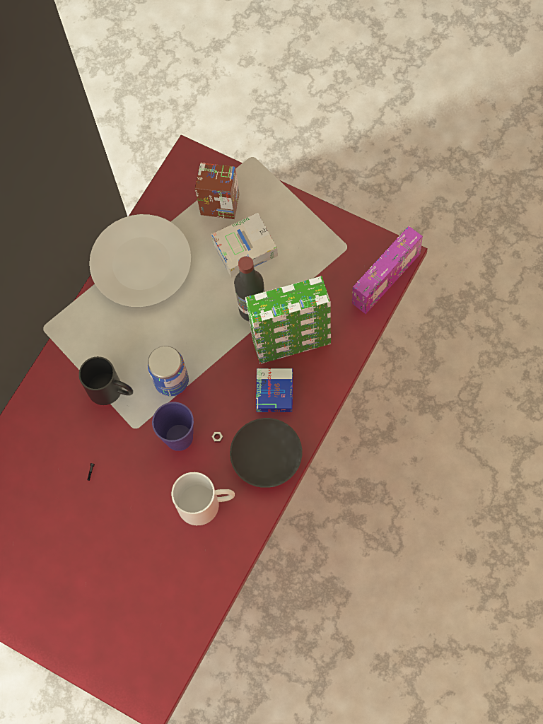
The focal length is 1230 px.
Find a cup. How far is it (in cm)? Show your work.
Location: (174, 425)
Endpoints: (159, 407), (192, 440)
Apparent size = √((192 − 159)² + (440 − 407)²) = 47 px
Actual size ≈ 9.5 cm
Depth = focal length × actual size / apparent size = 1230 × 9.5 / 47 = 248.6 cm
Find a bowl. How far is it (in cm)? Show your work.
Location: (266, 452)
Endpoints: (241, 477), (291, 427)
Apparent size = √((291 − 241)² + (477 − 427)²) = 71 px
Actual size ≈ 14.2 cm
Depth = focal length × actual size / apparent size = 1230 × 14.2 / 71 = 246.0 cm
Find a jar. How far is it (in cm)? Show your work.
Location: (167, 370)
Endpoints: (151, 376), (184, 365)
Apparent size = √((184 − 151)² + (376 − 365)²) = 35 px
Actual size ≈ 7.1 cm
Depth = focal length × actual size / apparent size = 1230 × 7.1 / 35 = 249.5 cm
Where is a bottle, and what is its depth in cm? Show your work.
Location: (247, 284)
Endpoints: (235, 290), (263, 286)
Apparent size = √((263 − 235)² + (290 − 286)²) = 28 px
Actual size ≈ 5.7 cm
Depth = focal length × actual size / apparent size = 1230 × 5.7 / 28 = 250.4 cm
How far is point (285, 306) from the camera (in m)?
2.391
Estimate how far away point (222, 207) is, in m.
2.669
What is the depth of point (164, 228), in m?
2.698
